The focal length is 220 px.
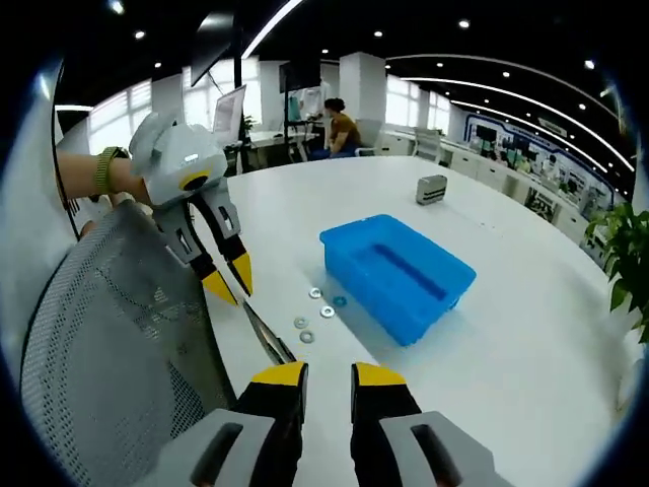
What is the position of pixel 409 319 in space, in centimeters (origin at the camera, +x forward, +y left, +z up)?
(16.9, -7.0, -5.1)

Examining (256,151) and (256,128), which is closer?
(256,151)

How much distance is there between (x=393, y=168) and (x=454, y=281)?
66.7 centimetres

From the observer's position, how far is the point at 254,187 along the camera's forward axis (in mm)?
564

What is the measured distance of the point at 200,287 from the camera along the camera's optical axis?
0.27 m

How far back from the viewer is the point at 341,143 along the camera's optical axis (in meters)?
1.90

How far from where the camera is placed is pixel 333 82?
3.43 meters

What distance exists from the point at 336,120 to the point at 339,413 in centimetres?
224.6

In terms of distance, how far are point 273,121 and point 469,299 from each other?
14.786 feet

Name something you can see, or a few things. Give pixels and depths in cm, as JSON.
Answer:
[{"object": "washers", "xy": [327, 311], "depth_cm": 23.2}, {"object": "container", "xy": [398, 266], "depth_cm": 29.0}]

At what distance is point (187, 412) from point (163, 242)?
8.37 inches

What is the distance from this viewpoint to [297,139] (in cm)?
190.5

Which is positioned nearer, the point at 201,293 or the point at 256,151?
the point at 201,293

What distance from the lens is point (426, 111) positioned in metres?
4.40

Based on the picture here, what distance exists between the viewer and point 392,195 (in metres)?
0.52

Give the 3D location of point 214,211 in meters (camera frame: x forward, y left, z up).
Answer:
(0.189, 0.112, 0.048)

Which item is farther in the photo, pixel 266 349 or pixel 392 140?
pixel 392 140

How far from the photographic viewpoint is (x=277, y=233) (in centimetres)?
35.9
